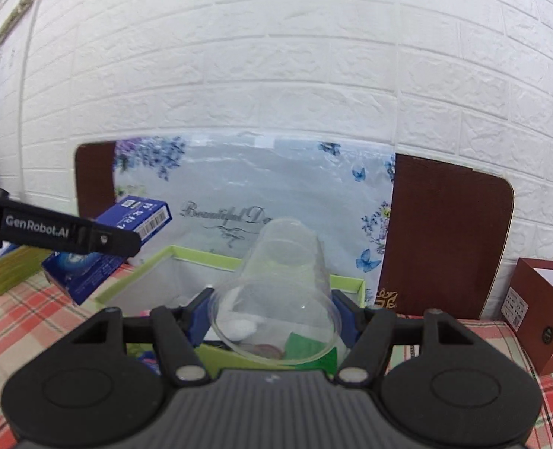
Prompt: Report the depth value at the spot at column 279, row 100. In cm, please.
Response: about 37.6 centimeters

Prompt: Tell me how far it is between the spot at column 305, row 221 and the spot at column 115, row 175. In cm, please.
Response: about 36.1 centimeters

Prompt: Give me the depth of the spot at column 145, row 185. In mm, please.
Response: about 442 millimeters

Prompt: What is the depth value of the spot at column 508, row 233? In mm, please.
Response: about 319 millimeters

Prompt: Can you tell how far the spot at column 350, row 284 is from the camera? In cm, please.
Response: about 32.2 centimeters

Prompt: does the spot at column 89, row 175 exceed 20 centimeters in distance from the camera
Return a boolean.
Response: true

